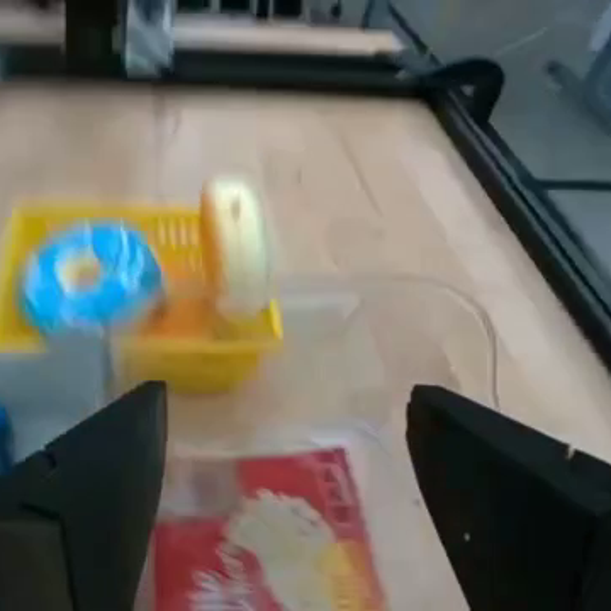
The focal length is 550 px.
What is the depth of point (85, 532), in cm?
6.4
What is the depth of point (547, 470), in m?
0.07
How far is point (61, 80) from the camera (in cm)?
54.1
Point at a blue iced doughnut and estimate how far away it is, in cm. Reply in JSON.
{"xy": [90, 282], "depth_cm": 29.6}
